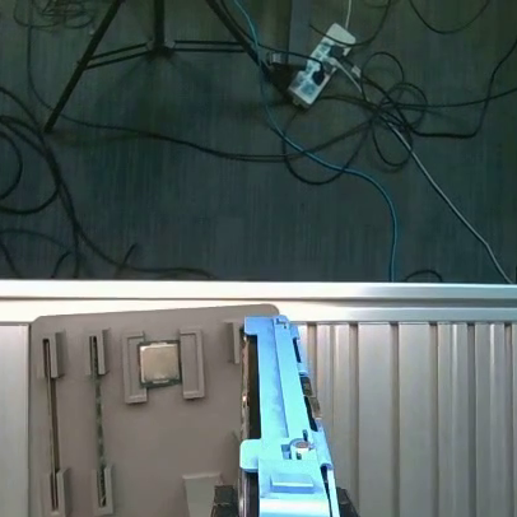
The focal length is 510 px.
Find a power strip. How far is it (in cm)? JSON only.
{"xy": [312, 79], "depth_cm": 134.0}
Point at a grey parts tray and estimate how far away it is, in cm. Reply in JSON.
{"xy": [136, 391], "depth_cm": 41.4}
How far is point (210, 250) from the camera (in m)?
1.296
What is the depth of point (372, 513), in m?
0.465
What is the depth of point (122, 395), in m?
0.416
